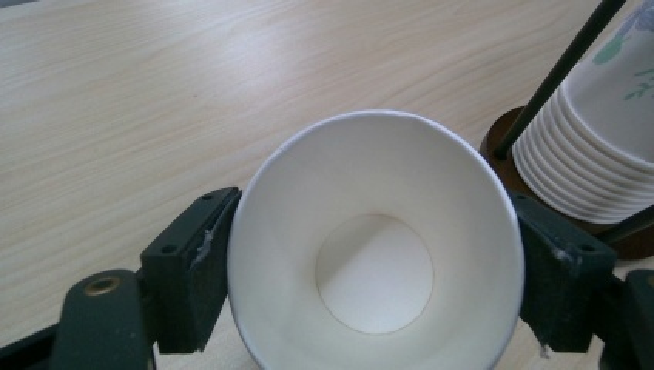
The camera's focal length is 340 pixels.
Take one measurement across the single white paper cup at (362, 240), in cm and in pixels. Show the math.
Physical size ≈ 6.9 cm
Edge pixels: (230, 240), (520, 240)
Size in pixels = 520 − 230 = 290 px
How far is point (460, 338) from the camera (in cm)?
8.0
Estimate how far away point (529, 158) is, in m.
0.177
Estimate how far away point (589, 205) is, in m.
0.165
